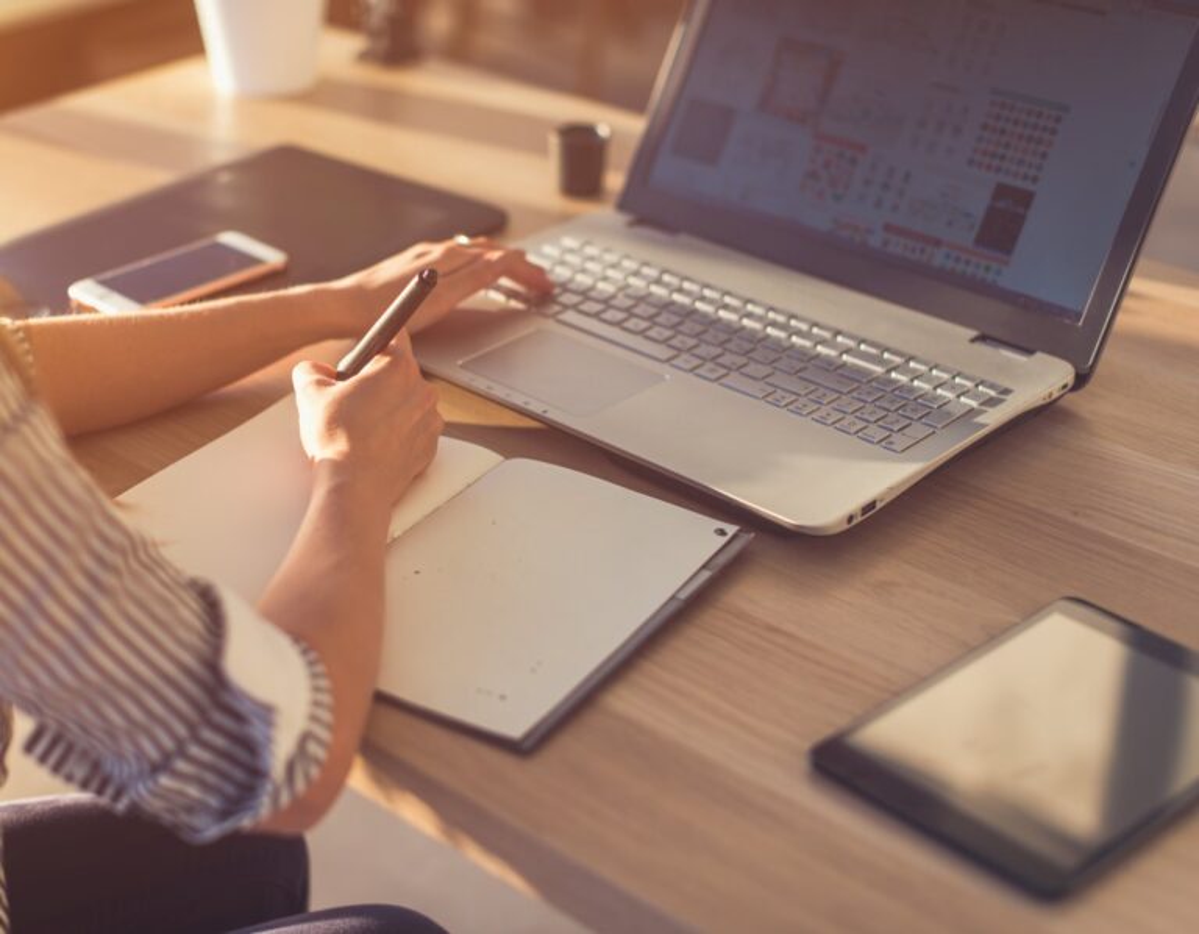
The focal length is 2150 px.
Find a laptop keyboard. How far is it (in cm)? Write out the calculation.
Pixel: (759, 350)
Endpoints: (530, 256), (993, 406)
Apparent span = sqrt((993 - 530)**2 + (406 - 256)**2) = 487 px
Real span ~ 28.2 cm
Depth = focal length * real span / apparent span = 2150 * 28.2 / 487 = 124.5 cm
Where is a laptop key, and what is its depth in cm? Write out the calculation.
Pixel: (617, 336)
Endpoints: (558, 316), (675, 356)
Apparent span = sqrt((675 - 558)**2 + (356 - 316)**2) = 124 px
Real span ~ 7.3 cm
Depth = focal length * real span / apparent span = 2150 * 7.3 / 124 = 126.6 cm
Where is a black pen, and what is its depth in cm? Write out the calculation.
Pixel: (389, 324)
Endpoints: (339, 378), (436, 270)
Apparent span = sqrt((436 - 339)**2 + (378 - 270)**2) = 145 px
Real span ~ 7.8 cm
Depth = focal length * real span / apparent span = 2150 * 7.8 / 145 = 115.7 cm
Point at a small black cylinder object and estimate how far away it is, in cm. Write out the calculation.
Pixel: (579, 158)
Endpoints: (579, 124), (581, 197)
Apparent span = sqrt((581 - 579)**2 + (197 - 124)**2) = 73 px
Real span ~ 5.2 cm
Depth = focal length * real span / apparent span = 2150 * 5.2 / 73 = 153.2 cm
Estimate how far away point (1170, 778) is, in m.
0.96
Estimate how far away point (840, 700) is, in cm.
101.2
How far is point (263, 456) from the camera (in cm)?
115.3
